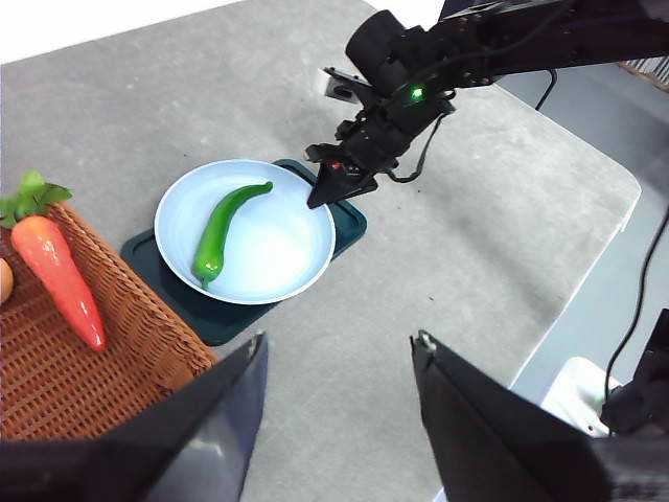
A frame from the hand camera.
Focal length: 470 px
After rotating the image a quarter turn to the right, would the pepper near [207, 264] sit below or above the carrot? below
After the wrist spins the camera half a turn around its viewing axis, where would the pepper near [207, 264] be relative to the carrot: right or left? left
